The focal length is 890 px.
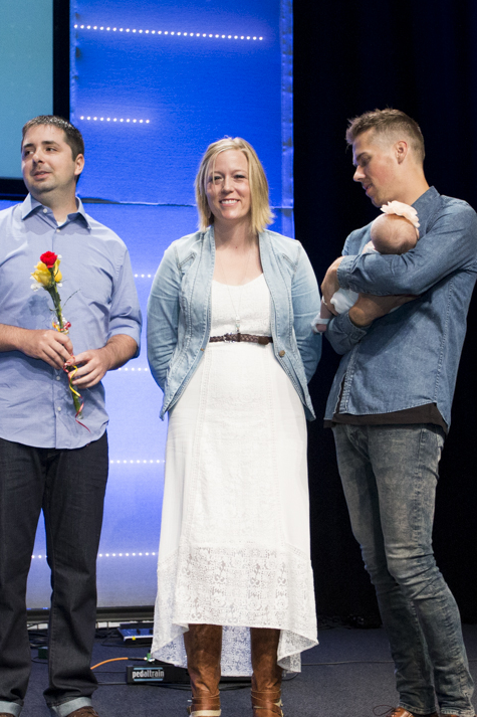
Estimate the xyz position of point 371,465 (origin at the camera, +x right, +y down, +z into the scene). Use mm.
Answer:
(357, 287, 2402)

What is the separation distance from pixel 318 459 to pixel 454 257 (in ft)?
6.97

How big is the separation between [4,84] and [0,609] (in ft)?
8.55

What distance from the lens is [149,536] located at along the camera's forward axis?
417 centimetres

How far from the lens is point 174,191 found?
170 inches

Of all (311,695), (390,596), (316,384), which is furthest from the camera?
(316,384)

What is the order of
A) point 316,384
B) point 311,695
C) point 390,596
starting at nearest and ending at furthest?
1. point 390,596
2. point 311,695
3. point 316,384

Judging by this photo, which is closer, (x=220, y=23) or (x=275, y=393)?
(x=275, y=393)

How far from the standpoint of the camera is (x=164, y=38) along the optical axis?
172 inches

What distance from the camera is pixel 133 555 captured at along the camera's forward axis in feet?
13.6

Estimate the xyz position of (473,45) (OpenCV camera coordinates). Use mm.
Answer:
(1175, -1564, 4479)

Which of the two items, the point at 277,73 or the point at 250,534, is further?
the point at 277,73

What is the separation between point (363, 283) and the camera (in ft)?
7.47

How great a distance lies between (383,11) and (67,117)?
1.63 meters

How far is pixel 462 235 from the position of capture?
7.51 ft

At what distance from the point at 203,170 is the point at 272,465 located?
0.88 m

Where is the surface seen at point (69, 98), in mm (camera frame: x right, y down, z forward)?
(-798, -1230, 4169)

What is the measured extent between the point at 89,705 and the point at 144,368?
80.1 inches

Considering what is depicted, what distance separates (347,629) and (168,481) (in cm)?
196

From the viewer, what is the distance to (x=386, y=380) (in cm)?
229

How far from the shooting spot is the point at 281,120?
14.6ft

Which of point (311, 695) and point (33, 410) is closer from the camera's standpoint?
point (33, 410)

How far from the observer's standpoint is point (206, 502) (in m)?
2.40
